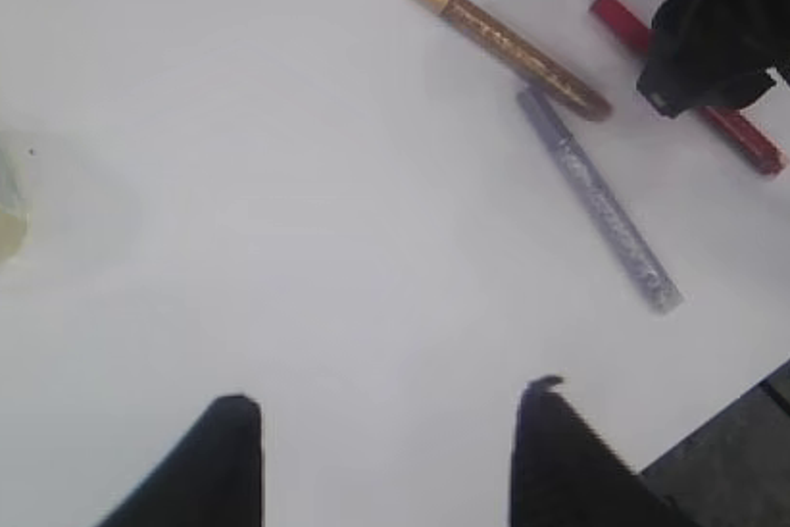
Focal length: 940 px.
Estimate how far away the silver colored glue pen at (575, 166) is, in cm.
46.6
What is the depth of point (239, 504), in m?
0.103
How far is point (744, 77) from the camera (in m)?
0.391
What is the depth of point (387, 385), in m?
0.438
